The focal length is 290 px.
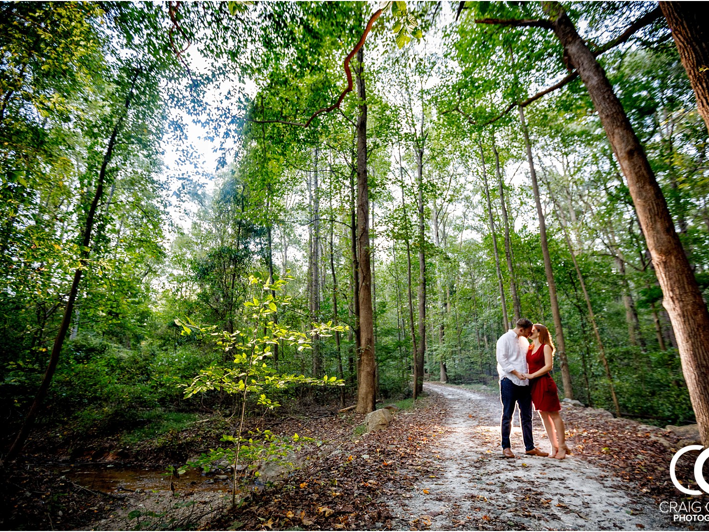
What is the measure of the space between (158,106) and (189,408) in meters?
9.97

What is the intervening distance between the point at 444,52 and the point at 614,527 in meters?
9.90

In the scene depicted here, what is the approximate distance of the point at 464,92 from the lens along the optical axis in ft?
28.2

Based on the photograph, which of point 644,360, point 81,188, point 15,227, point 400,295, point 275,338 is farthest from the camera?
point 400,295

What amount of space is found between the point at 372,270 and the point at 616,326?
13418mm

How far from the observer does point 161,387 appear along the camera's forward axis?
9.54 meters

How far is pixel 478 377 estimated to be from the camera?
24.4m

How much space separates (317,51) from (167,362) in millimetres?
9730

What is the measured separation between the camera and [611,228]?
13211mm

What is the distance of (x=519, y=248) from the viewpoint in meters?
15.2

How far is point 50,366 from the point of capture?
18.1 feet

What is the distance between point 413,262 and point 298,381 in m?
15.1

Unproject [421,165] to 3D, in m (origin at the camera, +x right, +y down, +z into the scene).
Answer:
(3.40, -5.03, 14.43)

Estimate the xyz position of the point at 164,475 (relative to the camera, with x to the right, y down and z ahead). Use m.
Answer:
(-3.97, 4.40, 6.22)

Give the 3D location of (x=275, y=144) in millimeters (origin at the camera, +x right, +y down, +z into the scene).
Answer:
(-2077, -3240, 7777)

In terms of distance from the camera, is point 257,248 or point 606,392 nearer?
point 606,392

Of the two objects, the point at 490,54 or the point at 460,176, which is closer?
the point at 490,54

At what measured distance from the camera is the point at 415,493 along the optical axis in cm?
309

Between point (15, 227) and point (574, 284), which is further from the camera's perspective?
point (574, 284)

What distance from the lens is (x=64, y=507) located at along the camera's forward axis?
4284 mm

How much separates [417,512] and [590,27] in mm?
8459

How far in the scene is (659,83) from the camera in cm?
632

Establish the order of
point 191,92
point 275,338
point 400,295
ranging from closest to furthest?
point 275,338 → point 191,92 → point 400,295
